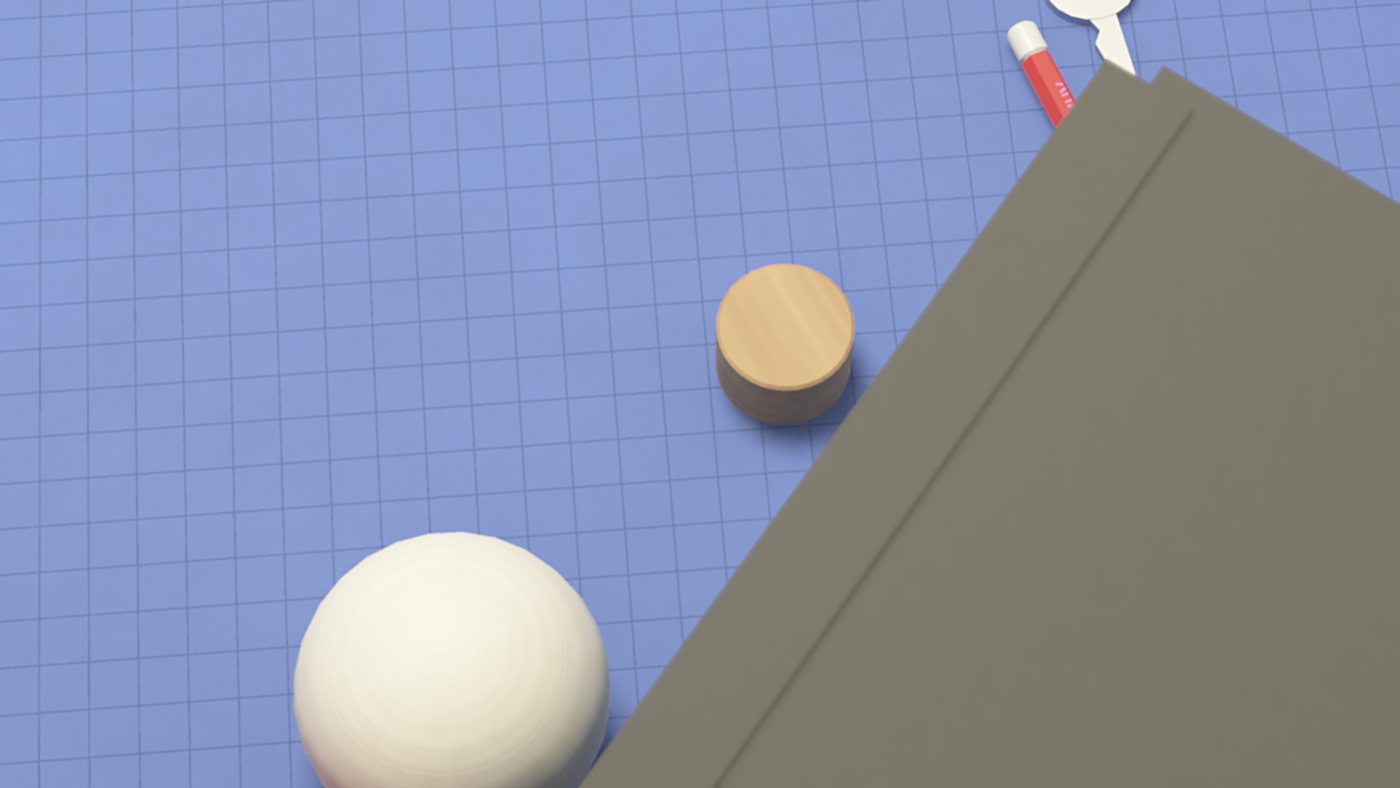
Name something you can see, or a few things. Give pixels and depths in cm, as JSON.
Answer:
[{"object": "cylinder", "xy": [784, 343], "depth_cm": 69.7}]

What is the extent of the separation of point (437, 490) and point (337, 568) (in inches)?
1.14

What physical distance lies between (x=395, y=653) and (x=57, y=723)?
104 millimetres

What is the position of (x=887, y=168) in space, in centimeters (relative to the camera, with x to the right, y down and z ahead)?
(4.5, -5.4, 73.8)

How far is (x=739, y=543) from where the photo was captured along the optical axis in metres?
0.702

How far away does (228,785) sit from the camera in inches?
26.75

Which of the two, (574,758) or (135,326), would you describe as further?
(135,326)

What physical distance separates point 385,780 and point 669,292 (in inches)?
6.04

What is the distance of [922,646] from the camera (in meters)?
0.361

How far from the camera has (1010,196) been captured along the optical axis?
1.256ft

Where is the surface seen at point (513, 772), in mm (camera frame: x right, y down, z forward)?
(-38, 77, 626)

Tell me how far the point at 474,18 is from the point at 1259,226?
0.398 metres

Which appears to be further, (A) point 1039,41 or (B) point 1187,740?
(A) point 1039,41

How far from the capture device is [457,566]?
24.97 inches

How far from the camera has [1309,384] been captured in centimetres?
37.4

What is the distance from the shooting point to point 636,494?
706mm

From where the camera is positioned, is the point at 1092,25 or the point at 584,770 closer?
the point at 584,770

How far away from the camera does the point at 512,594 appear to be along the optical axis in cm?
63.2
